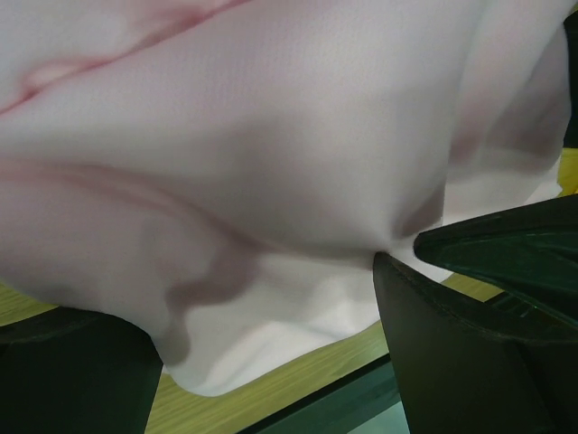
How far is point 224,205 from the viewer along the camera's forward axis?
11.2 cm

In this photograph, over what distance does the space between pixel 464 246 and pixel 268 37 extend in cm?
9.1

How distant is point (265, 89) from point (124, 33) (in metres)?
0.037

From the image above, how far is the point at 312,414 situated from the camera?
33.4cm

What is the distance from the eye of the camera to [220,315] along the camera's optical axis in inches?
5.11

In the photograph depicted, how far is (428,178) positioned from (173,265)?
9.9 centimetres

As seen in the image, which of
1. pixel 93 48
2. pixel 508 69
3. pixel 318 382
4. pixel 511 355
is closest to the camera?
pixel 511 355

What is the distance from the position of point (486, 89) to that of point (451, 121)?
2.1 cm

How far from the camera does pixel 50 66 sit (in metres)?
0.084

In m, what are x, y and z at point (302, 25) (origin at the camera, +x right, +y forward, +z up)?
(0.003, 0.092, 0.051)

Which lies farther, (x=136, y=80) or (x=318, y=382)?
(x=318, y=382)

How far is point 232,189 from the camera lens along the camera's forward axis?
0.360ft

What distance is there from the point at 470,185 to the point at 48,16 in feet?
0.527

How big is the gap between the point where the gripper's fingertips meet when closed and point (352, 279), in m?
0.035

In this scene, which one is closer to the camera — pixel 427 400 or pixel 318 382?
pixel 427 400

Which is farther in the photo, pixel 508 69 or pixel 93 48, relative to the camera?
pixel 508 69

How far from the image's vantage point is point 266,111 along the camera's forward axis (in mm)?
99

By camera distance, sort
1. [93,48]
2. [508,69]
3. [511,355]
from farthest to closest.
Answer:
[508,69] → [93,48] → [511,355]

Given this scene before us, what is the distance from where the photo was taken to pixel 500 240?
0.116 metres

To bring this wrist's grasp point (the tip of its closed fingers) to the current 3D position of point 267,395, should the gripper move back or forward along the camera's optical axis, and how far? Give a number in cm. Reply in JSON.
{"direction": "forward", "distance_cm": 11.8}

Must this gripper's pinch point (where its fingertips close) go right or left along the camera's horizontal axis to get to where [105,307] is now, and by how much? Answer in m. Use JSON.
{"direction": "left", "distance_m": 0.042}

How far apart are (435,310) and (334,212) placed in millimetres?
51

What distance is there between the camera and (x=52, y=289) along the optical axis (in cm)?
9.3

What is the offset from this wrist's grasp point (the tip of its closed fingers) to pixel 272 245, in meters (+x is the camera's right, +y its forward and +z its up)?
(-0.001, -0.019, 0.008)

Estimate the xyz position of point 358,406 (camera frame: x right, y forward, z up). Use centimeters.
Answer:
(7.3, 37.9, -19.9)

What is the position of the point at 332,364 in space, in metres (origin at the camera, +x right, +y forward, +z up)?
(0.034, 0.290, -0.117)

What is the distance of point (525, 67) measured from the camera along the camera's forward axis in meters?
0.132
